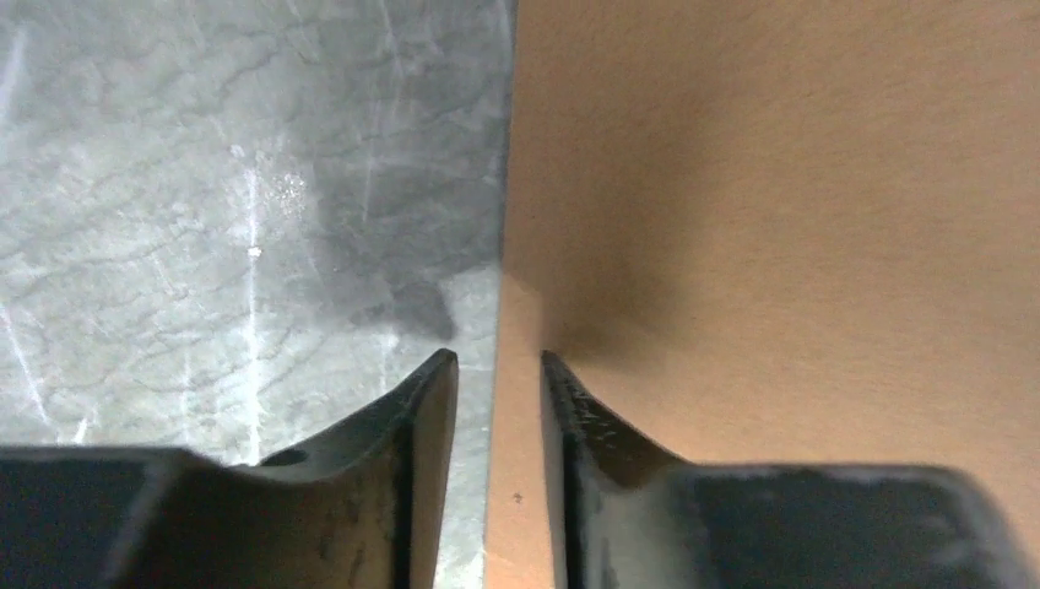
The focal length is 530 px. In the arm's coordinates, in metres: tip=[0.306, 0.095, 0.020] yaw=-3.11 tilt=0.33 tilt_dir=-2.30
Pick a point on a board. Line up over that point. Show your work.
Board: at (796, 246)
Spot straight below the gripper: (489, 331)
Gap right in the picture ≈ 0.073 m
Gap up in the picture ≈ 0.037 m
Picture right, in the arm's axes = (cos(yaw), sin(yaw)) = (cos(-3.11), sin(-3.11)) = (-1.000, -0.032)
Picture up, in the arm's axes = (-sin(yaw), cos(yaw)) = (0.032, -1.000)
Move = gap right × picture right + gap up × picture up = 0.073 × (-1.000, -0.032) + 0.037 × (0.032, -1.000) = (-0.072, -0.039) m
Target = tip + move = (0.306, 0.095) + (-0.072, -0.039) = (0.234, 0.056) m
Distance to move = √((-0.072)² + (-0.039)²) = 0.082 m
Lined up already (within 0.02 m)? 0.082 ≥ 0.02, so no
